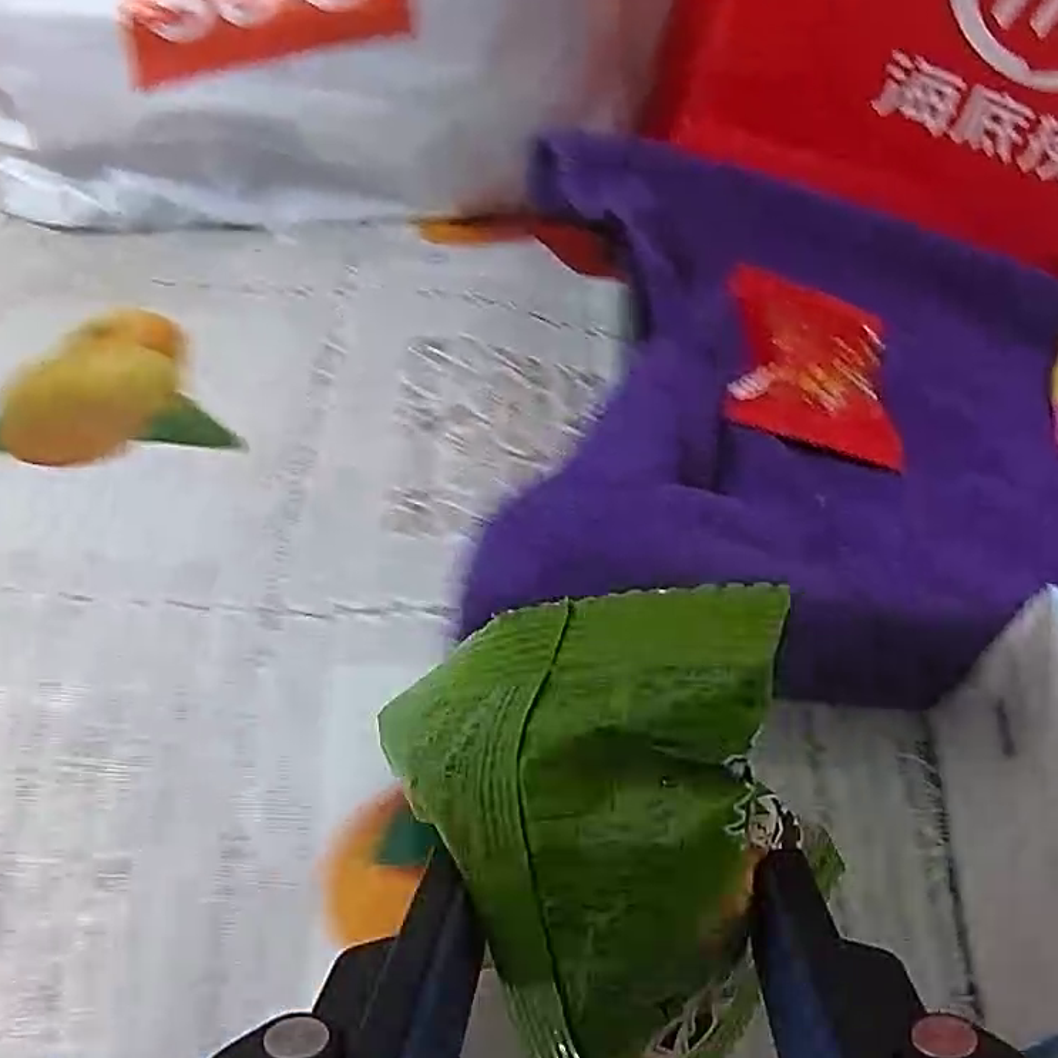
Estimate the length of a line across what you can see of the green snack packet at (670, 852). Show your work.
Real size ≈ 6.7 cm
Edges: (554, 604), (748, 1020)
Size in the image = √((748 − 554)² + (1020 − 604)²) = 459 px
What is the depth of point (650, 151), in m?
0.276
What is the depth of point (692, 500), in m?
0.178
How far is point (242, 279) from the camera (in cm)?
24.6
